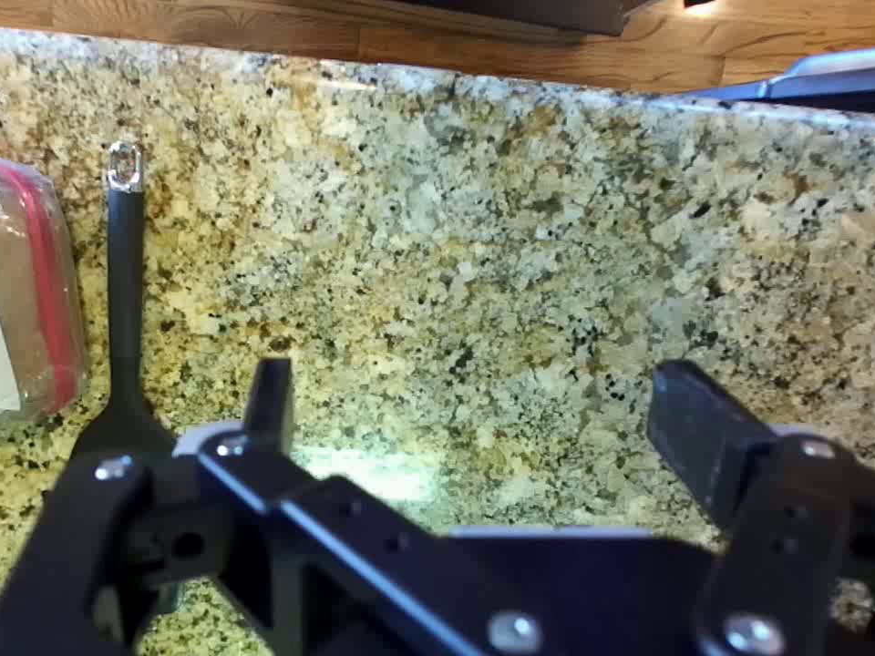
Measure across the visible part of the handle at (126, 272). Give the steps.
Physical size ~ 16.7 cm
Edge pixels: (123, 142), (129, 391)
Apparent size = sqrt((129 - 123)**2 + (391 - 142)**2) = 249 px
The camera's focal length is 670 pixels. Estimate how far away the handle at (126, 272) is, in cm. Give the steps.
Distance = focal length * physical size / apparent size = 670 * 16.7 / 249 = 44.9 cm
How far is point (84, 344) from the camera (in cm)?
45.9
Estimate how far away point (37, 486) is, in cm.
50.1
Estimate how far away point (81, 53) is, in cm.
41.2
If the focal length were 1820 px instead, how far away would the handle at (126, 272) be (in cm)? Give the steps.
Distance = focal length * physical size / apparent size = 1820 * 16.7 / 249 = 122.1 cm
